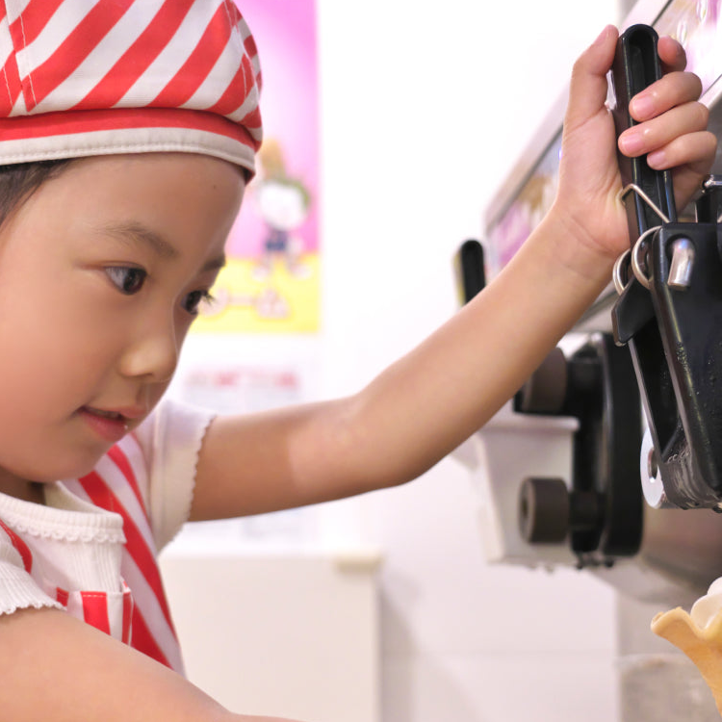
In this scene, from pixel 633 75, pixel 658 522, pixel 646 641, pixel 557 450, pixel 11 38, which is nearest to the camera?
pixel 633 75

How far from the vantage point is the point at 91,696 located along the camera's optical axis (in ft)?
1.46

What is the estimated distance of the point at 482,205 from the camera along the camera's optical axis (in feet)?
6.18

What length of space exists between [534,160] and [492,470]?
0.27m

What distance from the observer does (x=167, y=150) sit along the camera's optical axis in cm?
56

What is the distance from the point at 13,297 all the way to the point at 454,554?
1.33 m

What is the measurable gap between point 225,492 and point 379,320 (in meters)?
1.09

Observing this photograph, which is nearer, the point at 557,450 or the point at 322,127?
the point at 557,450

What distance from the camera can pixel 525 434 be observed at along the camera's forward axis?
0.85 meters

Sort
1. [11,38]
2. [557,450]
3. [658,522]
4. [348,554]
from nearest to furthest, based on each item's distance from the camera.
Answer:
[11,38] < [658,522] < [557,450] < [348,554]

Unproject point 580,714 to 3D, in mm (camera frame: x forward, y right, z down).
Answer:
(1754, 396, 637)

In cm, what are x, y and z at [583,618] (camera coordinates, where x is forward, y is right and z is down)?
(178, 41, 47)

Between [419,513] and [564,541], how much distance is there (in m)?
1.02

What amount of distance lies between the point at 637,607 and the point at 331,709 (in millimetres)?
807

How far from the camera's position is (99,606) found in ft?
1.95

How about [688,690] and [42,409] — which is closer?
[42,409]

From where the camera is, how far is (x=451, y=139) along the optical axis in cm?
190

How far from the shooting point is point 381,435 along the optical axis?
0.70 m

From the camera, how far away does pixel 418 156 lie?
189cm

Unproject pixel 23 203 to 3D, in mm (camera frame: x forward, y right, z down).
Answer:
(545, -184, -86)

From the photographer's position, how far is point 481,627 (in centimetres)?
176

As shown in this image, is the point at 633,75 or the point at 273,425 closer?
the point at 633,75

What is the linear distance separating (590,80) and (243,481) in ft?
1.32
